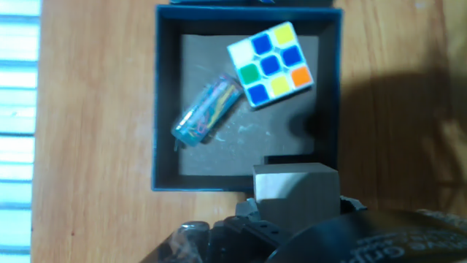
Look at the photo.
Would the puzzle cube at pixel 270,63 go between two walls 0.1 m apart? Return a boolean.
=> True
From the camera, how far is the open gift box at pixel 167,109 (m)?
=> 0.291 m
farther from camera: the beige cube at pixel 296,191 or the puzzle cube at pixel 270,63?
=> The puzzle cube
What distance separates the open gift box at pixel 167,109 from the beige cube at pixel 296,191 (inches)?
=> 6.3 in
